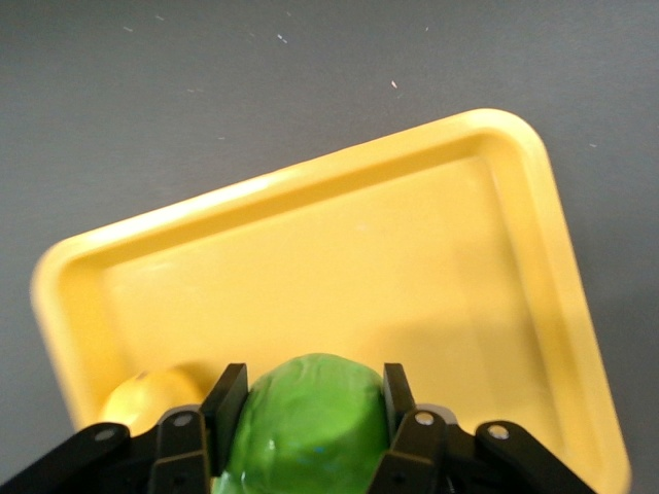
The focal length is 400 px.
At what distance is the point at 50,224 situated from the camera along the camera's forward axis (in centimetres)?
27.9

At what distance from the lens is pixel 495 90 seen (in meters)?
0.26

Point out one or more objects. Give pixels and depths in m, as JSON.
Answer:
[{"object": "apple", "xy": [308, 428], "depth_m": 0.121}]

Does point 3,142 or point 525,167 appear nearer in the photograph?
point 525,167

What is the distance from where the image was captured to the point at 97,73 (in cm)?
27.0

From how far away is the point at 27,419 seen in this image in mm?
290

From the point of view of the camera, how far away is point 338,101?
0.859 feet

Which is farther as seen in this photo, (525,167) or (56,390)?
(56,390)

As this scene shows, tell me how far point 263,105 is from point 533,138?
0.17 metres

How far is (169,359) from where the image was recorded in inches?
10.99

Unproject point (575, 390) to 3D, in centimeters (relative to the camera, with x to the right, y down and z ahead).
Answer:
(15.0, 8.8, 24.4)

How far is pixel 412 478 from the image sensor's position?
8.4 cm

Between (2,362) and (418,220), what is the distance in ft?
1.03

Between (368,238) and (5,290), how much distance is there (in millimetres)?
262

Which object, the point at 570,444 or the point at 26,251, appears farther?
the point at 26,251

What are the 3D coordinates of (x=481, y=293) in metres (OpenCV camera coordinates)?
(0.098, 0.030, 0.261)

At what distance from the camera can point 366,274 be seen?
266mm

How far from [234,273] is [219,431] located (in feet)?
0.51
